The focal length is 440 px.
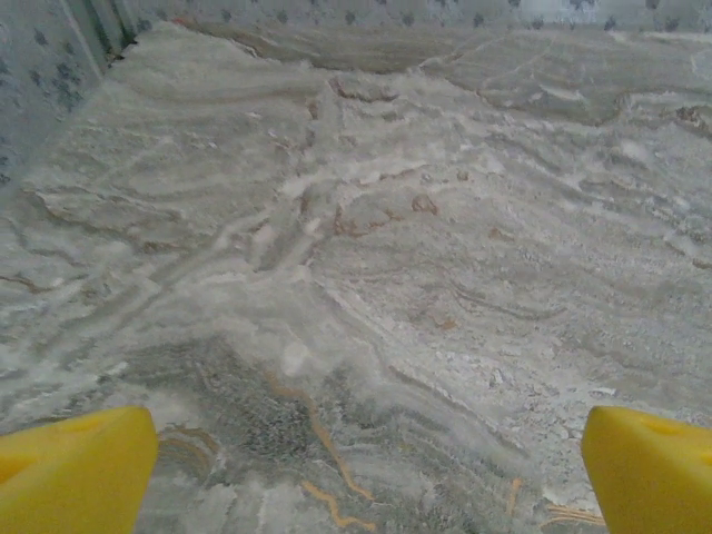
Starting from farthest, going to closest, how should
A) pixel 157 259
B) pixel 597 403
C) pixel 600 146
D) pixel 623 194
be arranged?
pixel 600 146
pixel 623 194
pixel 157 259
pixel 597 403

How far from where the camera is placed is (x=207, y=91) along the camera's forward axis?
314 millimetres

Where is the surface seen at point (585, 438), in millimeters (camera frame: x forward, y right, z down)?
(93, 48, 37)

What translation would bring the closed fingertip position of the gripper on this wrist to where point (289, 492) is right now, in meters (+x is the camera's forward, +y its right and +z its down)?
(0.057, -0.026, 0.043)

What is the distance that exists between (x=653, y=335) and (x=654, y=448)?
0.454 ft

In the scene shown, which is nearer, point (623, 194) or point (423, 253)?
point (423, 253)

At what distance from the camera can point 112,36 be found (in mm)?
403

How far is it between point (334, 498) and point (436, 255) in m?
0.118

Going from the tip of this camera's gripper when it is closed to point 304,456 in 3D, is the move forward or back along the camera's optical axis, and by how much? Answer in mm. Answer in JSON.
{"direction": "forward", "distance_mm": 65}

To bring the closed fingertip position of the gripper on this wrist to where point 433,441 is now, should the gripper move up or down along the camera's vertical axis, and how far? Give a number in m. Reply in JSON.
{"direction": "down", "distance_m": 0.029}

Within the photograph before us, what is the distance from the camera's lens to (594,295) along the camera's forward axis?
199mm

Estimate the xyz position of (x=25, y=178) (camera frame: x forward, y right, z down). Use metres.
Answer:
(0.257, -0.200, -0.053)

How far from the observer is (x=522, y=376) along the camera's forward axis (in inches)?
6.91

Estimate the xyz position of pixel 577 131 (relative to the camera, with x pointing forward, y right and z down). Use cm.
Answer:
(27.7, 13.9, -8.7)

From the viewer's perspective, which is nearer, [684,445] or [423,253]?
[684,445]

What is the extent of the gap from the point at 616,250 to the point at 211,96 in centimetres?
27.7

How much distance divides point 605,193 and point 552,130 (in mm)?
61

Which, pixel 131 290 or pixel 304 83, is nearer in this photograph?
pixel 131 290

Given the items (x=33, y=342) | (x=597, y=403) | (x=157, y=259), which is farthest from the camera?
(x=157, y=259)

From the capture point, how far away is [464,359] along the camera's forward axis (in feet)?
0.592

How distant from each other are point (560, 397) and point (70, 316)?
0.700 ft

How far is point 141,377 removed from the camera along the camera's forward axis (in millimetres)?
177

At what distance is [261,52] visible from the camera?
1.146ft

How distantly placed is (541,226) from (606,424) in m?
0.158

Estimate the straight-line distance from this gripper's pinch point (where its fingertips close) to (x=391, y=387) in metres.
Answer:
0.082

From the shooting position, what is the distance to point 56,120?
0.374 metres

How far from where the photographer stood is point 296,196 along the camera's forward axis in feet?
0.798
